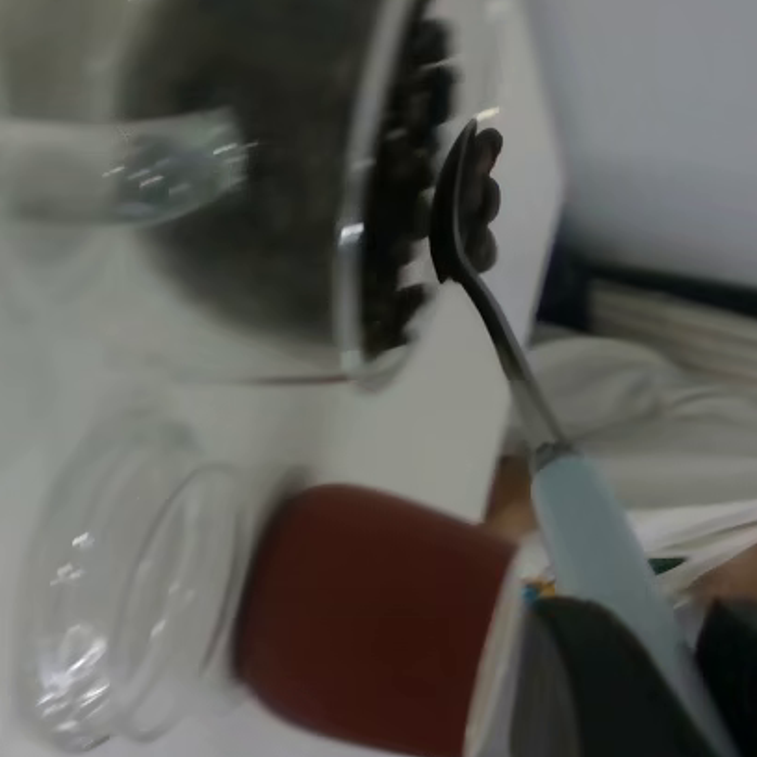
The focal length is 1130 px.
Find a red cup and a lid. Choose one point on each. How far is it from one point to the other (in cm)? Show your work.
Red cup: at (381, 609), depth: about 38.4 cm
Lid: at (134, 563), depth: about 31.5 cm
Difference in the image plane: about 8.2 cm
Depth difference = 38.4 - 31.5 = 6.9 cm
Distance = sqrt(difference in the image plane^2 + depth difference^2) = sqrt(8.2^2 + 6.9^2) = 10.7 cm
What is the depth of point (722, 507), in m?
1.06
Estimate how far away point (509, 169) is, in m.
0.70
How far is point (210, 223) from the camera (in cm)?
17.8
